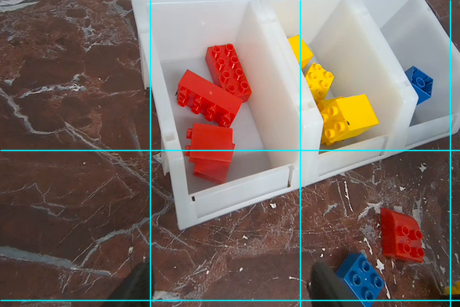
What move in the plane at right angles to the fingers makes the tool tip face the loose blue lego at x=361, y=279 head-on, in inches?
4.7 inches right and 5.1 inches down
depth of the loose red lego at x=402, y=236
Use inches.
10.5 inches
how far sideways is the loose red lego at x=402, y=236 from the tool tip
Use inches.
7.0 inches right
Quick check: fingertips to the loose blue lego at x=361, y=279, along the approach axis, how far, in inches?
3.5 inches
